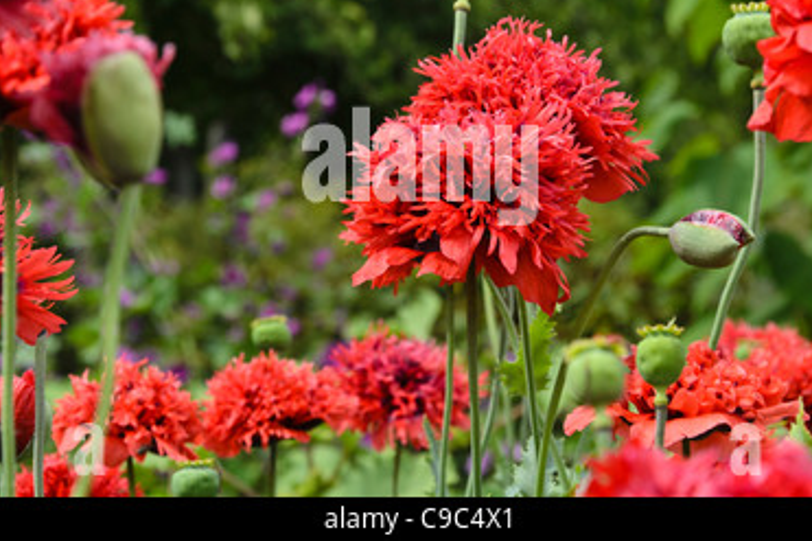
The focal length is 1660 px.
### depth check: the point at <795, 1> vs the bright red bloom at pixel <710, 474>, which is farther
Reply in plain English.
Seen from the camera, of the point at <795, 1> and the bright red bloom at pixel <710, 474> the further one is the point at <795, 1>.

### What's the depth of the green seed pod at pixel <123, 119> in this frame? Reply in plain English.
The green seed pod at pixel <123, 119> has a depth from the camera of 45.2 cm.

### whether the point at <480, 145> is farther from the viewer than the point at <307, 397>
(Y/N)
N.

